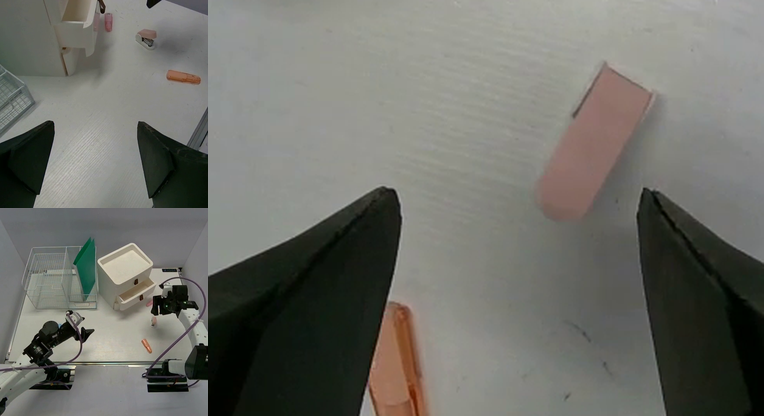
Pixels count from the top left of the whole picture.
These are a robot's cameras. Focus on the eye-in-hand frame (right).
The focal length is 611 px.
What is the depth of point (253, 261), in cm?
9.7
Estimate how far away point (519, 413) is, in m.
0.305
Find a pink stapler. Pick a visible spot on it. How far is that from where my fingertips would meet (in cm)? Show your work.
Where the fingertips would meet: pixel (518, 202), depth ≈ 14.9 cm
Pink stapler: pixel (592, 144), depth ≈ 23.4 cm
Forward = object depth − fingertip depth = 23.4 − 14.9 = 8.5 cm
Right of the fingertips ≈ 2.5 cm
Down from the fingertips ≈ -1.3 cm
Straight-line distance = √(forward² + right² + down²) = √(8.5² + 2.5² + (-1.3)²) = 9.0 cm
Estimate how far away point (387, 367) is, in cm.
29.4
